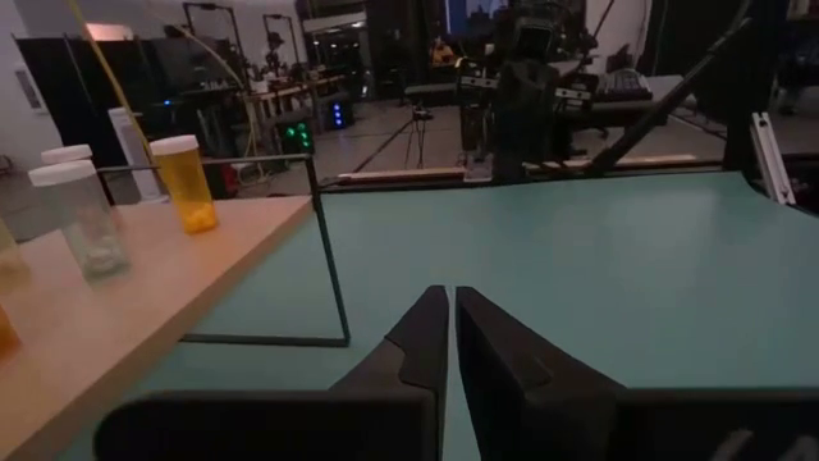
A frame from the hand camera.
depth of the small bottle @ (67, 181)
(Unit: centimeters) Answer: The depth is 21.0 centimeters.
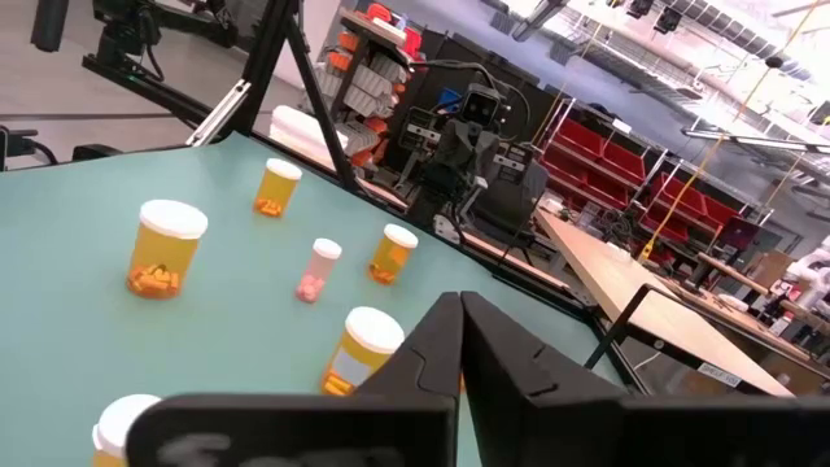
depth of the orange white-capped medicine bottle @ (174, 222)
(Unit: centimeters) Answer: The depth is 30.4 centimeters.
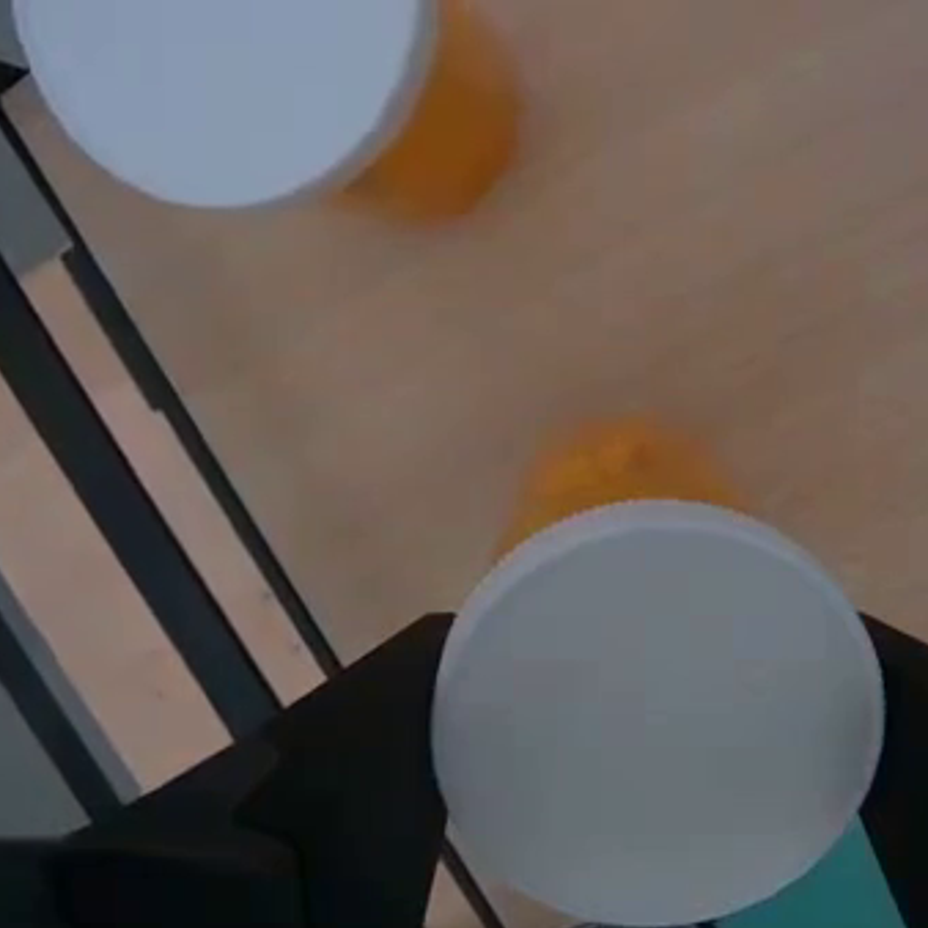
depth of the white cap @ (657, 728)
(Unit: centimeters) Answer: The depth is 8.5 centimeters.
